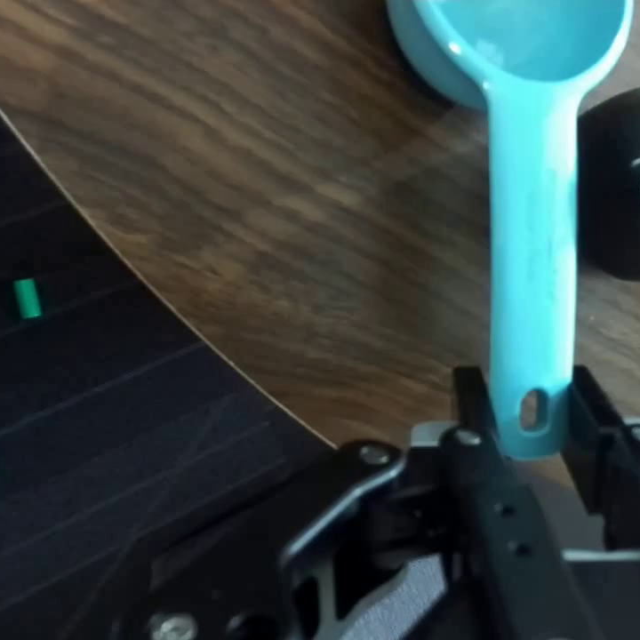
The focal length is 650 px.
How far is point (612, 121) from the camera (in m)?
0.17
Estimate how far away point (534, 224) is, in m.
0.15
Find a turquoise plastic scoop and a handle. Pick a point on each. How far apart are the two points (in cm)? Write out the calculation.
Turquoise plastic scoop: pixel (512, 56), depth ≈ 16.0 cm
Handle: pixel (532, 112), depth ≈ 14.4 cm
Offset in the image plane ≈ 1.9 cm
Depth offset = 16.0 - 14.4 = 1.6 cm
Distance = √(offset in the image plane² + depth offset²) = √(1.9² + 1.6²) = 2.5 cm
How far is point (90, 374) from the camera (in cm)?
112.3
